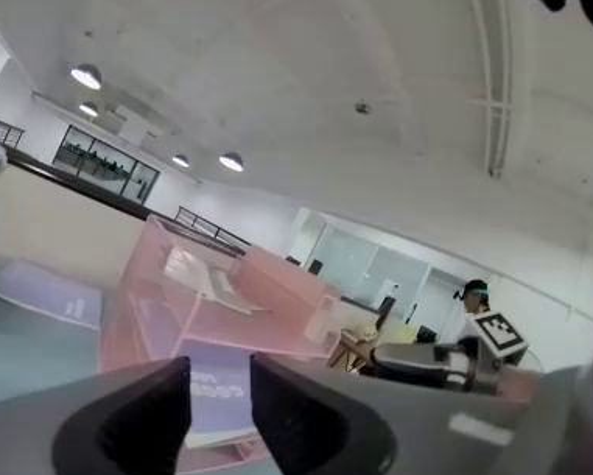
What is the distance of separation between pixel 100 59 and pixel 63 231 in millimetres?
5128

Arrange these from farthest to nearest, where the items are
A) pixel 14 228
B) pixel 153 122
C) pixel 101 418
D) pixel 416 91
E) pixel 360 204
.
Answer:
pixel 153 122, pixel 360 204, pixel 416 91, pixel 14 228, pixel 101 418

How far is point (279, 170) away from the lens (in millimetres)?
4989

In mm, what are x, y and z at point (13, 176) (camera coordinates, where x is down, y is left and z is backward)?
(-153, 617, -271)

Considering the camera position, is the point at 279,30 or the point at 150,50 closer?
the point at 279,30

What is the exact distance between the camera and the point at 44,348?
0.213m

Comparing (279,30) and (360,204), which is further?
(360,204)

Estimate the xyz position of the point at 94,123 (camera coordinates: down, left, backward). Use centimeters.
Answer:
(-307.6, 490.8, -415.9)

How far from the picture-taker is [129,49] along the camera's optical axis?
2.658m

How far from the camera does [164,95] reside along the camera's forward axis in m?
3.949

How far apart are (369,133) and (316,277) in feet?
13.284

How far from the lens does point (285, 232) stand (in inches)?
201.61

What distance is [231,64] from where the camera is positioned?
3028mm

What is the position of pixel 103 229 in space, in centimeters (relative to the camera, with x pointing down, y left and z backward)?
(-2.5, 49.7, -47.4)

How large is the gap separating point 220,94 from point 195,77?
0.544 metres

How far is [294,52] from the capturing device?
2.663 meters

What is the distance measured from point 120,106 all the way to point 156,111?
2.990 feet

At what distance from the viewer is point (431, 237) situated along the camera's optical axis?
3.500m

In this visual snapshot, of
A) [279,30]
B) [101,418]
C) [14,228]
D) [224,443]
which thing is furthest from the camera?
[279,30]

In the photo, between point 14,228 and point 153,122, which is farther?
point 153,122

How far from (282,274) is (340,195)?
404.1 centimetres

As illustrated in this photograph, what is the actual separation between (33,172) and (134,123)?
595.0cm

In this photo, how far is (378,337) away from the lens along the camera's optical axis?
212.9 cm
